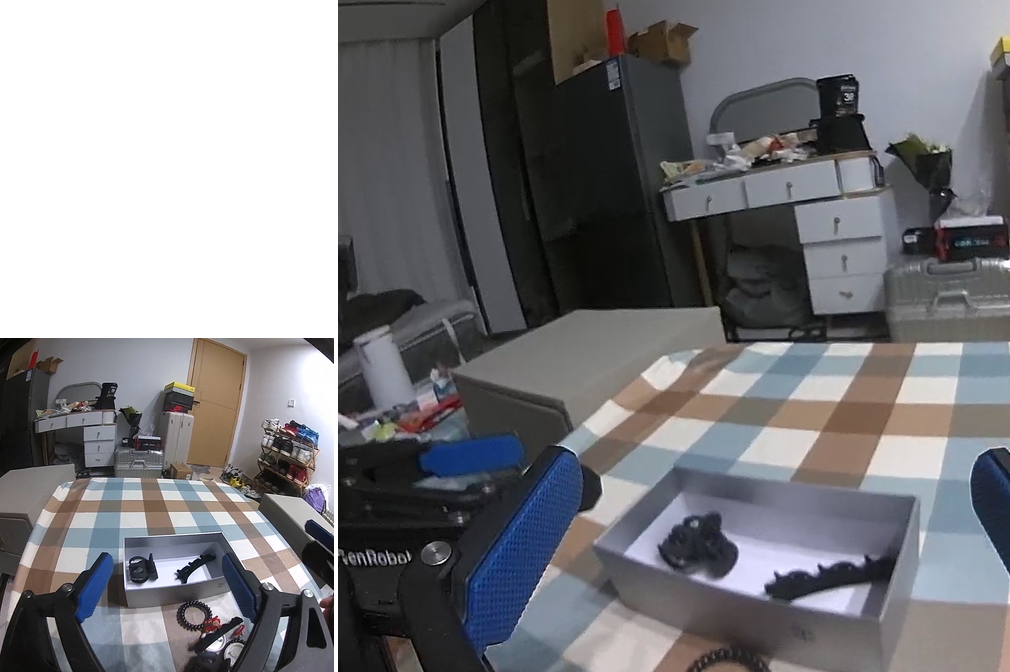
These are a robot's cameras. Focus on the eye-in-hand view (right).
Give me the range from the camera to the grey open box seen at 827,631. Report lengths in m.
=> 0.184
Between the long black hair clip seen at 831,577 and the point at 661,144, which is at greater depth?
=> point at 661,144
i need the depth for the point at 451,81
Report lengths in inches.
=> 107.4
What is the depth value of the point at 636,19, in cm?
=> 229.9
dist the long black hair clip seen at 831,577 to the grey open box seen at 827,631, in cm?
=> 8.0
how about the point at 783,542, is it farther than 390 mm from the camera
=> No
